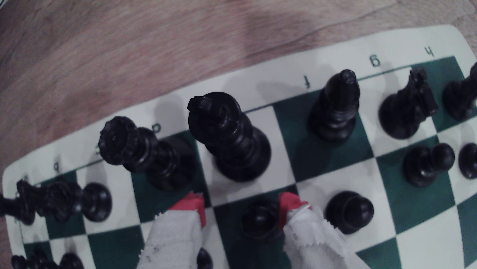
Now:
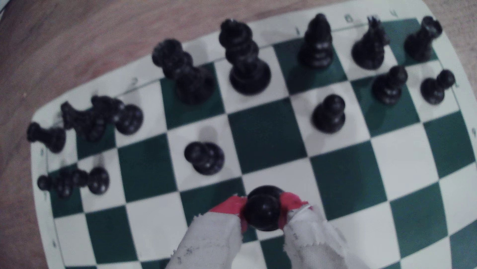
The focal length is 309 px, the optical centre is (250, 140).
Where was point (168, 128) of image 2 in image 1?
[141, 221]
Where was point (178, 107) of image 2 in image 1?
[151, 193]
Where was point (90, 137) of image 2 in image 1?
[57, 217]
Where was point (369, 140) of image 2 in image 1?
[394, 238]
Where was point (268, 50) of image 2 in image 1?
[266, 113]
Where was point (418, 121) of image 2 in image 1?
[453, 204]
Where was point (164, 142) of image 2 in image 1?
[138, 236]
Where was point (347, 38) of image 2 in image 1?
[374, 92]
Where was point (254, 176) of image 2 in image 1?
out of view
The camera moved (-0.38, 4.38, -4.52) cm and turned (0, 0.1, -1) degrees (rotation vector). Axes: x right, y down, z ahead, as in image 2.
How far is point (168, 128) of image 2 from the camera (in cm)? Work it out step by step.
Same point in image 1: (141, 221)
Lens distortion: too large to triangulate
Estimated depth ≈ 18.0 cm
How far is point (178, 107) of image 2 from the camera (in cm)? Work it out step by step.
Same point in image 1: (151, 193)
Lens distortion: too large to triangulate
Estimated depth ≈ 18.2 cm
